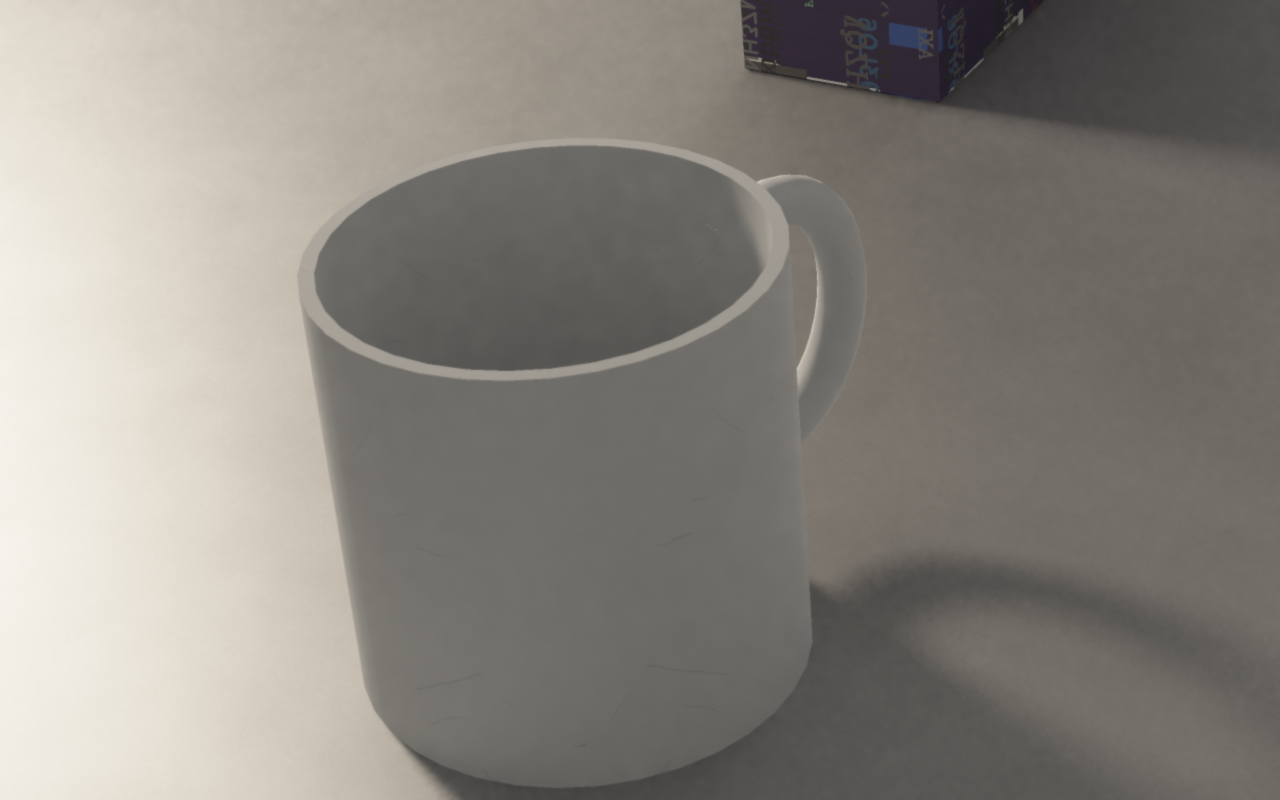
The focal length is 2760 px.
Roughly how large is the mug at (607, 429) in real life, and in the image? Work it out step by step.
Actual span ≈ 12.1 cm
Endpoints: (559, 139), (664, 772)
Apparent span = √((664 - 559)² + (772 - 139)²) = 642 px
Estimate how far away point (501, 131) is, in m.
0.727
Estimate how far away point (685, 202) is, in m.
0.520
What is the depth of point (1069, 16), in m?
0.759
